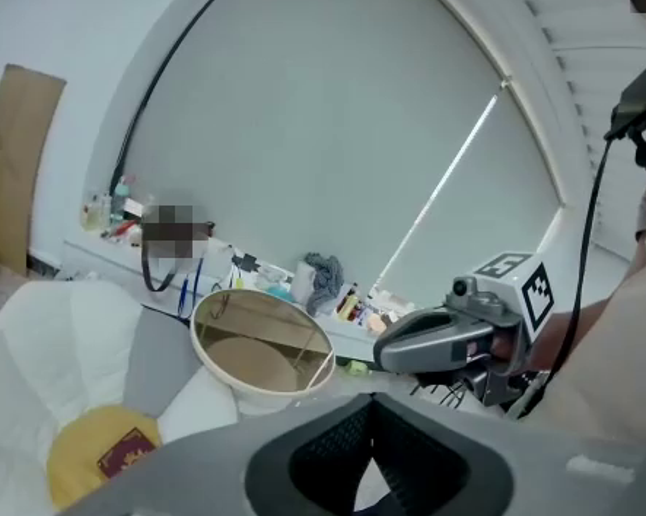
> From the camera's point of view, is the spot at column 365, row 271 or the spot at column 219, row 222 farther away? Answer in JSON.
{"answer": "spot at column 365, row 271"}
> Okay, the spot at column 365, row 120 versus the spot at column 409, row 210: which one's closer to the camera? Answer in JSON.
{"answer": "spot at column 365, row 120"}
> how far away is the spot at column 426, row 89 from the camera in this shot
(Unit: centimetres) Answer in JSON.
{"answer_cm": 115}
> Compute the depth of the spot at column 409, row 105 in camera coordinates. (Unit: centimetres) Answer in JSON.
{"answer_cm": 118}
